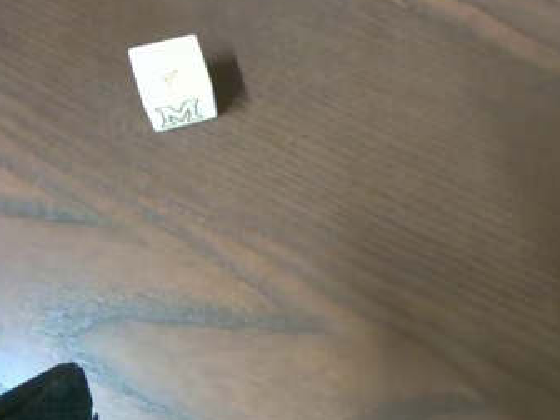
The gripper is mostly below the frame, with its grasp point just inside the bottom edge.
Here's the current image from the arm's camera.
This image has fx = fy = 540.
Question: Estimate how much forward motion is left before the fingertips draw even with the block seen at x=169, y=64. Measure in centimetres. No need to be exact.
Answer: 17 centimeters

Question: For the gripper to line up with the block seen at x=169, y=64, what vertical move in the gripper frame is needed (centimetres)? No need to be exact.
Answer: up 3 centimeters

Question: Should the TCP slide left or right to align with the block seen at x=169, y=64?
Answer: left

